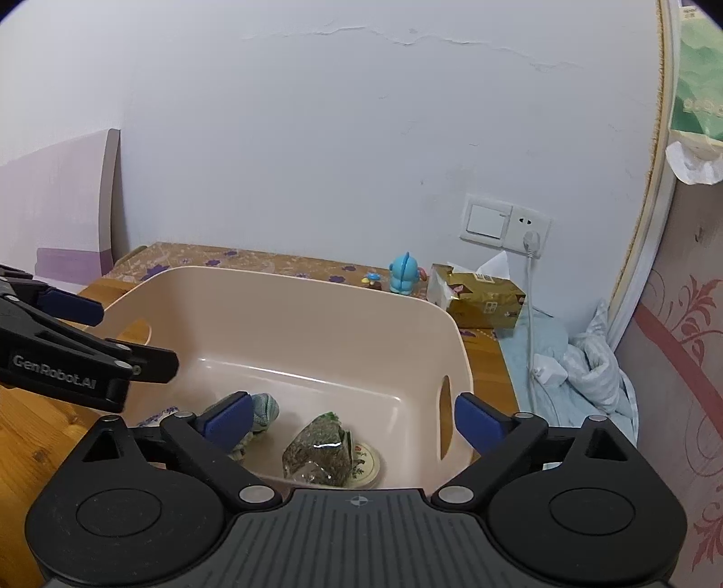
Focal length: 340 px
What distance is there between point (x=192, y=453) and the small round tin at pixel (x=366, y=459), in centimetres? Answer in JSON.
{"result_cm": 21.7}
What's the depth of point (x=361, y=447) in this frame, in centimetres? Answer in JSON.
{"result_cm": 27.4}
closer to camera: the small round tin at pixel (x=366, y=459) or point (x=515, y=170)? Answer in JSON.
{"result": "small round tin at pixel (x=366, y=459)"}
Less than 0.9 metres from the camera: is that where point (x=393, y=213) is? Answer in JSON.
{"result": true}
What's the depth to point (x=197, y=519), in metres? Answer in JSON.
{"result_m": 0.047}
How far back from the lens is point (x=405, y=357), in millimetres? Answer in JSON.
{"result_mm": 332}
